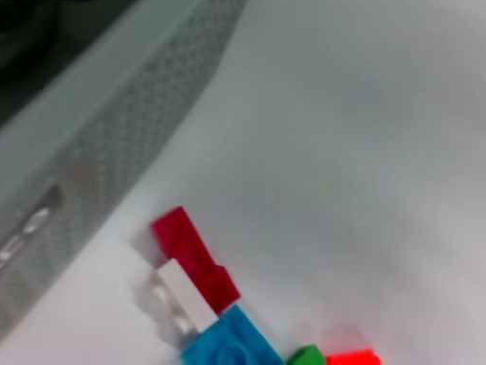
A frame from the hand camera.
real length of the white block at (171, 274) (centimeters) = 3.2
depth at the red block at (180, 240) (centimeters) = 25.9
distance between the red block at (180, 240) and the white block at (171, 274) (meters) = 0.017
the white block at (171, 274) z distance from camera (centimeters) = 24.9
